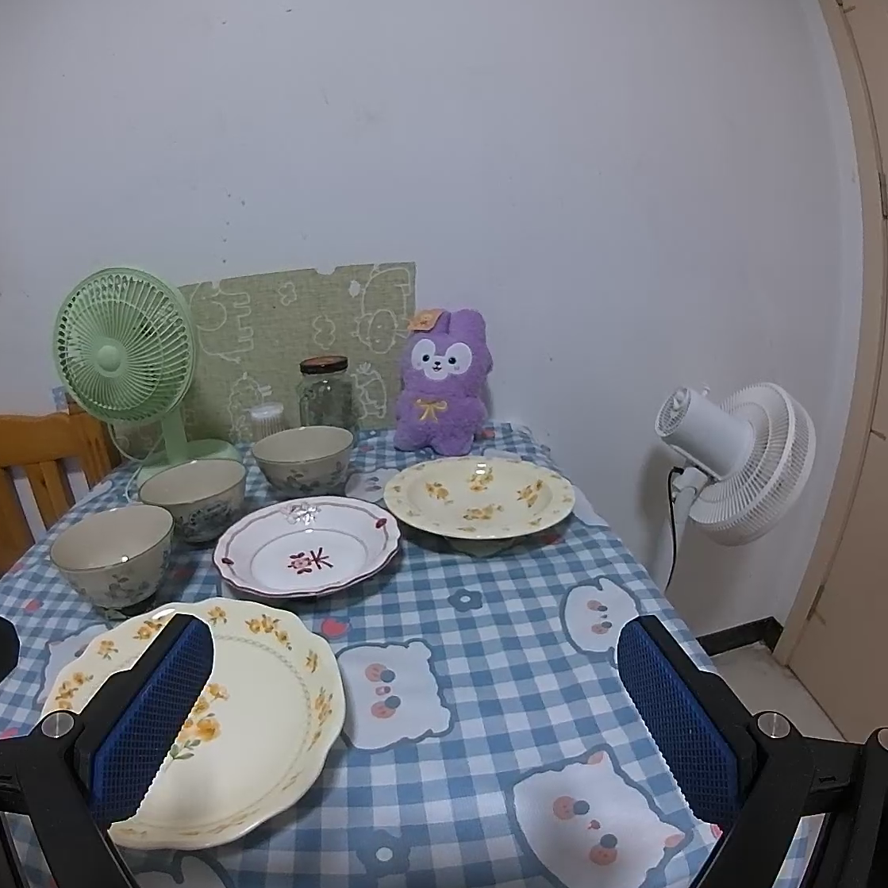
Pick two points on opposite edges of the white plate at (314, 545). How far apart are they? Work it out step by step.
Real size ≈ 17.2 cm
Edge pixels: (215, 564), (398, 531)
Size in the image = √((398 - 215)² + (564 - 531)²) = 186 px
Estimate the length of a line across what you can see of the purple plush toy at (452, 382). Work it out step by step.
Real size ≈ 11.9 cm
Edge pixels: (402, 378), (483, 385)
Size in the image = √((483 - 402)² + (385 - 378)²) = 81 px
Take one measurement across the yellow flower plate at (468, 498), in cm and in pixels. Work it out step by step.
Real size ≈ 19.7 cm
Edge pixels: (385, 497), (573, 497)
Size in the image = 573 - 385 = 188 px
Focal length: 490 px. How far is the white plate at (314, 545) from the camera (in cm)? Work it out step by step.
Distance from the camera = focal length · real size / size in the image = 490 · 17.2 / 186 = 45.3 cm
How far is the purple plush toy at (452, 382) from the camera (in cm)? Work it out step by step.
Distance from the camera = focal length · real size / size in the image = 490 · 11.9 / 81 = 72.0 cm
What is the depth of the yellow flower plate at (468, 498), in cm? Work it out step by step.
Distance from the camera = focal length · real size / size in the image = 490 · 19.7 / 188 = 51.3 cm
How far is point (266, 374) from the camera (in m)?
0.761
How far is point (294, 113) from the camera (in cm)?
59.1
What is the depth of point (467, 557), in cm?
46.0
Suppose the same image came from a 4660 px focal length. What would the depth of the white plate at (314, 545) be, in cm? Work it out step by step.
Distance from the camera = focal length · real size / size in the image = 4660 · 17.2 / 186 = 430.9 cm
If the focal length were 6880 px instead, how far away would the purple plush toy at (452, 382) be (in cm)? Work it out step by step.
Distance from the camera = focal length · real size / size in the image = 6880 · 11.9 / 81 = 1010.8 cm
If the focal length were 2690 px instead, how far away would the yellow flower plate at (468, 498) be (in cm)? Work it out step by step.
Distance from the camera = focal length · real size / size in the image = 2690 · 19.7 / 188 = 281.9 cm
